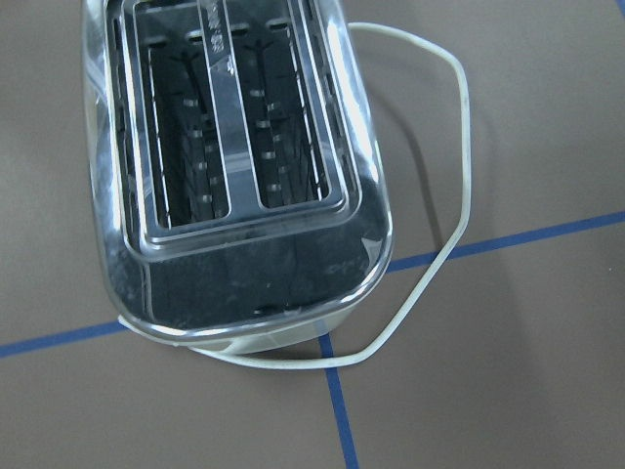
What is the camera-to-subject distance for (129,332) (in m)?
0.395

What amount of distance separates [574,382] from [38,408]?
0.455m

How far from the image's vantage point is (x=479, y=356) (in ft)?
1.296

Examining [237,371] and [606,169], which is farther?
[606,169]

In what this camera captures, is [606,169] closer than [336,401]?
No

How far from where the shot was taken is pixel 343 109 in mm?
252

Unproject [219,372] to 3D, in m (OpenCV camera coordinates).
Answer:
(-0.080, 0.116, 0.387)

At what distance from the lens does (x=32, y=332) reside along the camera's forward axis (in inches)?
15.48

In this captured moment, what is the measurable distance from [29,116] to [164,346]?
271mm

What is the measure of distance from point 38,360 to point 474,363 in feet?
1.230

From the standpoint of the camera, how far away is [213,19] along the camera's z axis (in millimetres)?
267

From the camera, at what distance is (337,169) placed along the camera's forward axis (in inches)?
9.56

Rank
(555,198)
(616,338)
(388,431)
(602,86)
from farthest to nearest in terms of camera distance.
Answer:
(602,86) > (555,198) > (616,338) > (388,431)

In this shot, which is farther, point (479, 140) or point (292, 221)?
point (479, 140)

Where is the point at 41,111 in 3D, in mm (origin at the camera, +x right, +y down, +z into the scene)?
(-271, -125, 452)

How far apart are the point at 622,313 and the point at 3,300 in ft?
1.820

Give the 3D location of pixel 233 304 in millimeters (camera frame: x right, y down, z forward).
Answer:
(-38, 33, 220)

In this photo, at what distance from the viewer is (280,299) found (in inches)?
8.72

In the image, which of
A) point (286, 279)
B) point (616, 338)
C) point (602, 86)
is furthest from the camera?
point (602, 86)

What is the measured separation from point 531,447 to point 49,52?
59.4 cm

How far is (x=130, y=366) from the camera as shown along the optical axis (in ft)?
1.269

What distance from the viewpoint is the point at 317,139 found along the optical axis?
249mm

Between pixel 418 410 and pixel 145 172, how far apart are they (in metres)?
0.290
